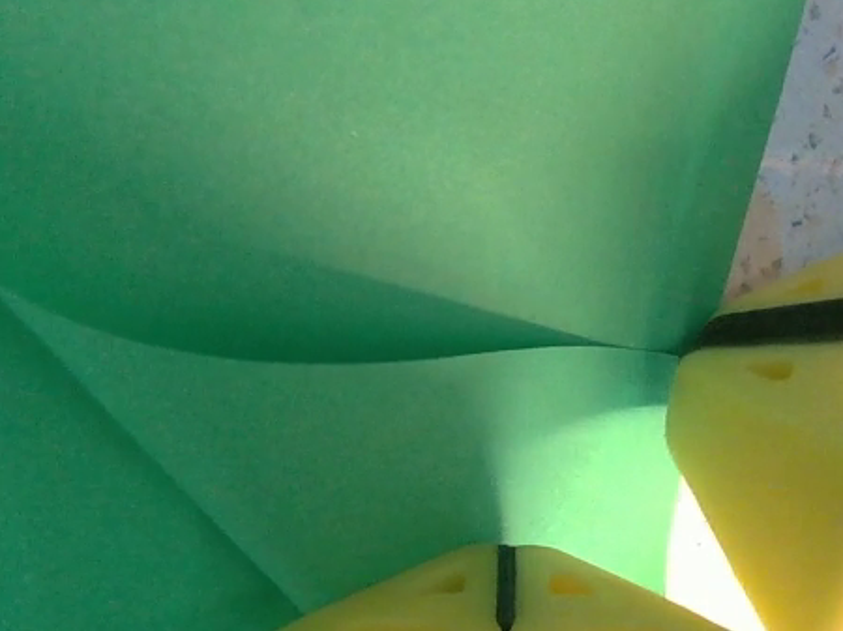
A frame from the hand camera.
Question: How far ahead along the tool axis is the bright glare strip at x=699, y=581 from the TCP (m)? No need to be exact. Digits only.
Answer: 0.02

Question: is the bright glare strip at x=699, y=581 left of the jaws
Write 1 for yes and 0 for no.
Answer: 0

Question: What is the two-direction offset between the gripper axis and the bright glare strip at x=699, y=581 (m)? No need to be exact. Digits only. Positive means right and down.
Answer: [0.03, 0.02]

